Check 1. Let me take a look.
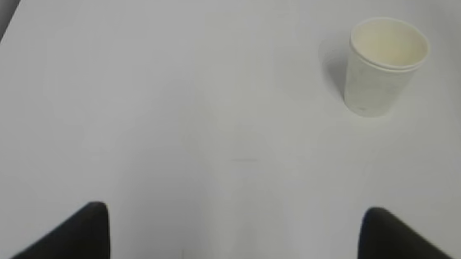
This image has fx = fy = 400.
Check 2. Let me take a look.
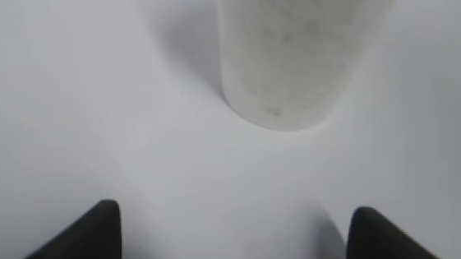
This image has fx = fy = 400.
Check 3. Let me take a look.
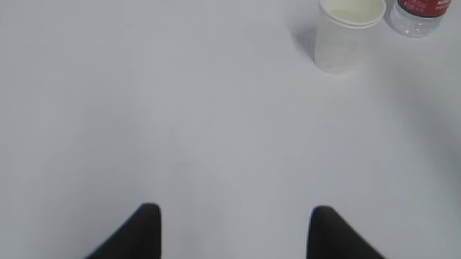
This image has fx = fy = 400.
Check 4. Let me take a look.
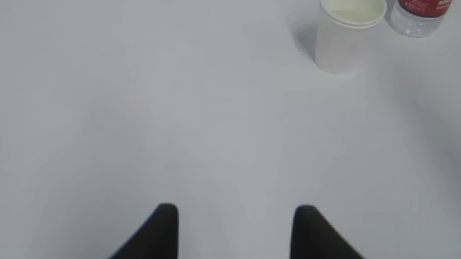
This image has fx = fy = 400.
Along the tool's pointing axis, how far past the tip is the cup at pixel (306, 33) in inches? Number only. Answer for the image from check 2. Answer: 0.7
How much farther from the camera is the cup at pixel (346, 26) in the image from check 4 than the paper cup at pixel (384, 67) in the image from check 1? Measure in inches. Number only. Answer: 2.3
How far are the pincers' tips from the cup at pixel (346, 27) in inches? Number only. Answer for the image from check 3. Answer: 13.7
